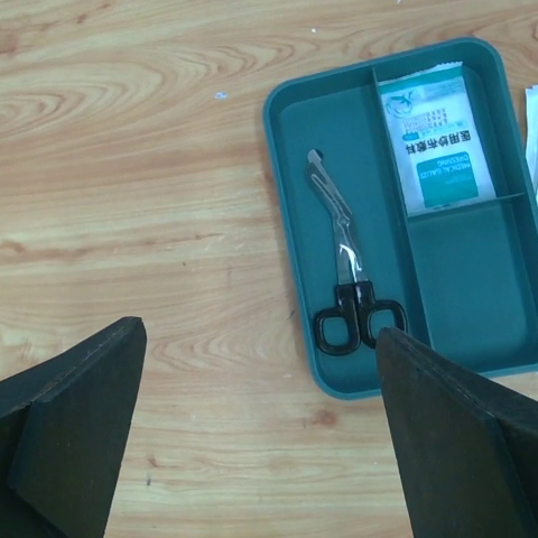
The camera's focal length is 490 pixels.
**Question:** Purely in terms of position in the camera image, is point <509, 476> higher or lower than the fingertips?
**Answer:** Lower

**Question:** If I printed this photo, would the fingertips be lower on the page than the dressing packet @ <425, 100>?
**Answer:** Yes

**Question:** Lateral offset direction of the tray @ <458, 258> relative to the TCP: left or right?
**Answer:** Right

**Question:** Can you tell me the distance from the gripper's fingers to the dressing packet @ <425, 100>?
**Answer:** Approximately 26 centimetres

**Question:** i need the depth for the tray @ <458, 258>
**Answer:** Approximately 33 centimetres

